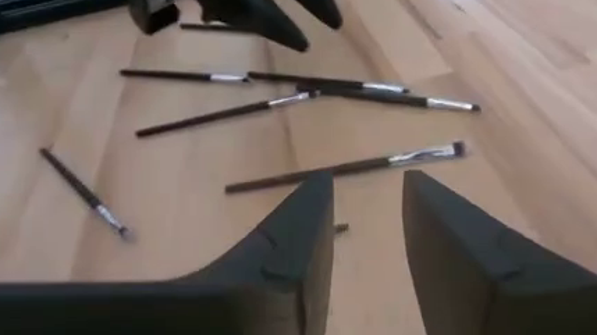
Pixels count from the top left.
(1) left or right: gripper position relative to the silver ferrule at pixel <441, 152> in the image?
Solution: Left.
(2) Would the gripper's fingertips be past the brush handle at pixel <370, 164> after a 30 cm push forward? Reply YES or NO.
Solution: YES.
